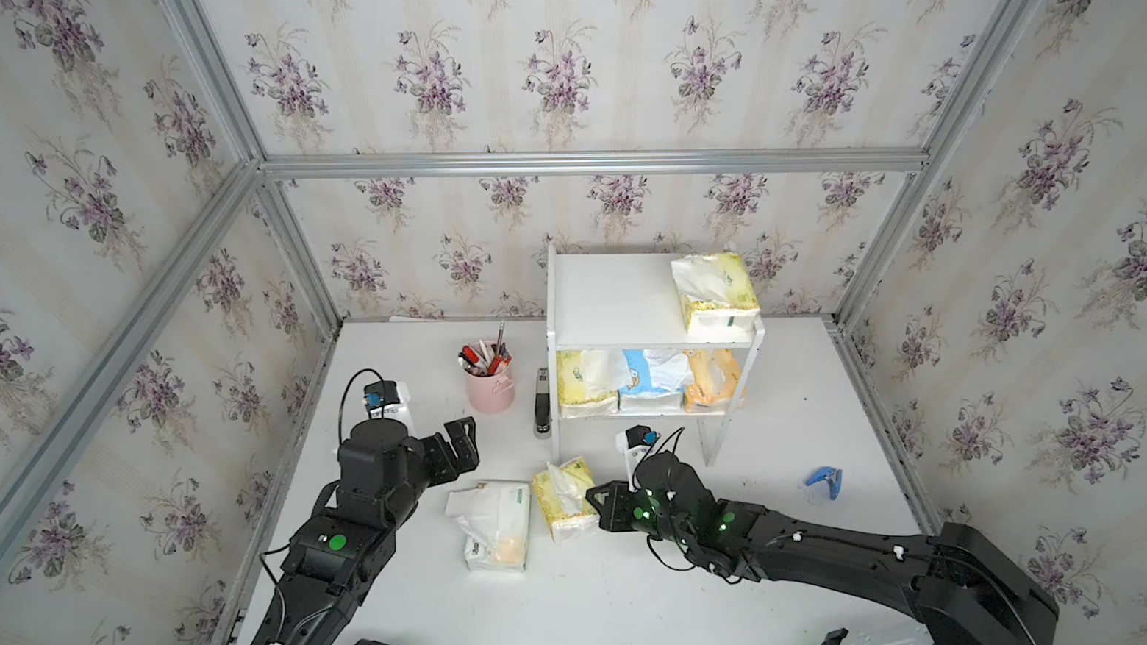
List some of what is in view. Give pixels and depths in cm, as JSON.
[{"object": "blue tissue pack", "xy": [642, 394], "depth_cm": 83.7}, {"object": "pens in cup", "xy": [482, 360], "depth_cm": 102.3}, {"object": "pink pen cup", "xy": [489, 394], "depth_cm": 100.9}]
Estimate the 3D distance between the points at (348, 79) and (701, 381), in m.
0.75
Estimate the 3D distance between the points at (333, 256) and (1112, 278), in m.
1.27
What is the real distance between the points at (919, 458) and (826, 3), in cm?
80.7
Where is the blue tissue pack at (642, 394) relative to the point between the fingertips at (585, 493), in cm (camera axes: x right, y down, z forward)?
8.8, -15.2, 1.1
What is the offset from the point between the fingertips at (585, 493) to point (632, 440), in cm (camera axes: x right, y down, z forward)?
6.5, -9.0, -6.4
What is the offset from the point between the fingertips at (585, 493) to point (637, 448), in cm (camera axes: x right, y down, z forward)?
7.0, -8.1, -7.3
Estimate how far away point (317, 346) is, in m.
1.22
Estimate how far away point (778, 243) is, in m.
1.14
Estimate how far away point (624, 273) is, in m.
0.82
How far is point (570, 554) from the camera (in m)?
0.88
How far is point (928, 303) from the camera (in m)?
1.01
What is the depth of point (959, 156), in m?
0.93
